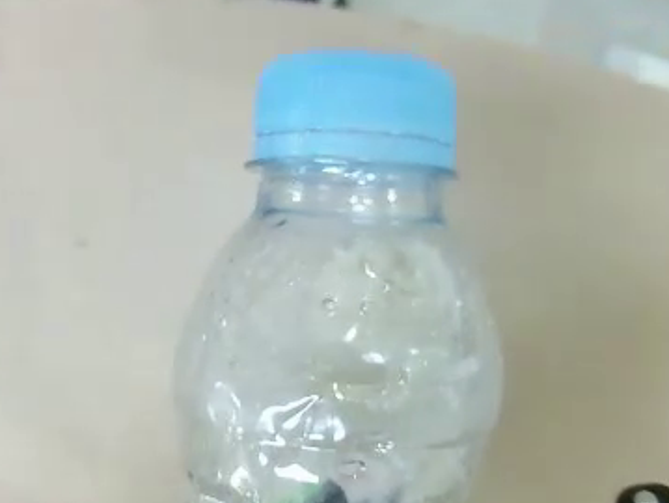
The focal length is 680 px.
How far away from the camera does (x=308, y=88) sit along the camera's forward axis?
0.094 meters

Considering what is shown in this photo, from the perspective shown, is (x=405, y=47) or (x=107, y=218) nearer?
(x=405, y=47)

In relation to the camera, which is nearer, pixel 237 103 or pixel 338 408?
pixel 338 408

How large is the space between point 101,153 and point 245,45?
0.065 m

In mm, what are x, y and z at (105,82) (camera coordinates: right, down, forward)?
(-82, -62, 232)

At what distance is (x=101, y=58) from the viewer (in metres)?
0.232

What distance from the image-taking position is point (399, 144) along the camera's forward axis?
9.5 centimetres

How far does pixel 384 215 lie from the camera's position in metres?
0.095

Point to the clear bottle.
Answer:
(336, 369)

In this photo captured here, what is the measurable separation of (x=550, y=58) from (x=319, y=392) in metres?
0.161

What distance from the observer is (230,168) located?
8.97 inches

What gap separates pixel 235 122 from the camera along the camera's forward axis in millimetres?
226

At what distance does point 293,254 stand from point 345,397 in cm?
2.1

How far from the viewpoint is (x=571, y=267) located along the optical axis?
213 millimetres

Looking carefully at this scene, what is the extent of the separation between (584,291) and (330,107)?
0.486 feet

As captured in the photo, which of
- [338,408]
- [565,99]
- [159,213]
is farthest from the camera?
[159,213]

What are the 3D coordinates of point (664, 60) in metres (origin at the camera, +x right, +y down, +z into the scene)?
(0.543, -0.320, 1.011)

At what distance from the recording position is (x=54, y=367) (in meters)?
0.248
